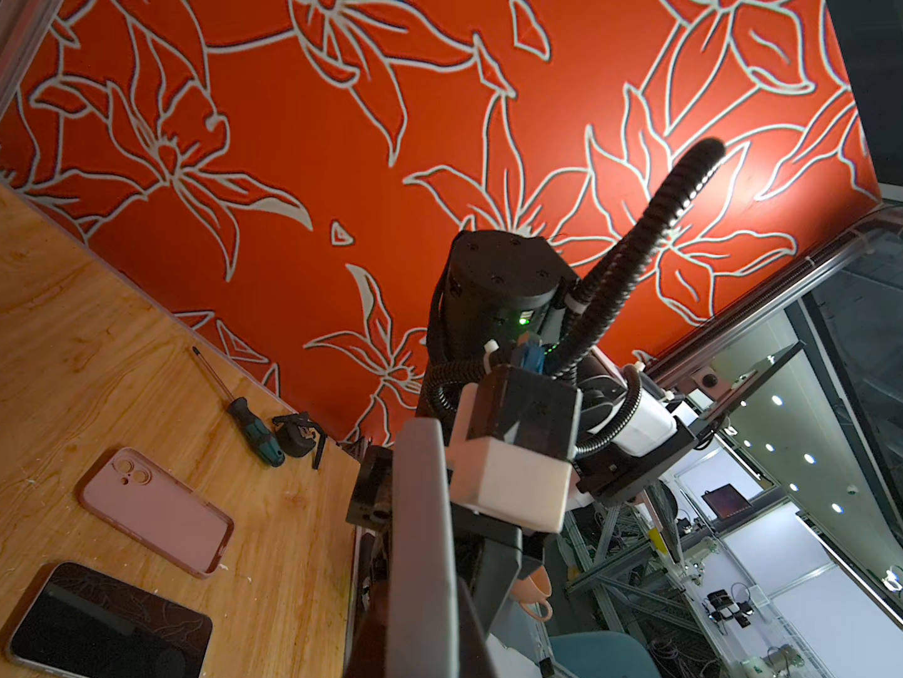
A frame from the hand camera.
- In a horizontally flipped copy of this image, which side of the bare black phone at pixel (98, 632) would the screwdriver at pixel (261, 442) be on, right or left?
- left
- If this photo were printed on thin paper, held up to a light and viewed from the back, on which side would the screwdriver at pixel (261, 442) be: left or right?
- right
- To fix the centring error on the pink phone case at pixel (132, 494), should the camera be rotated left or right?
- left
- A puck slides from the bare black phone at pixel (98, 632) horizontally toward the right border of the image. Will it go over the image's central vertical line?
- yes
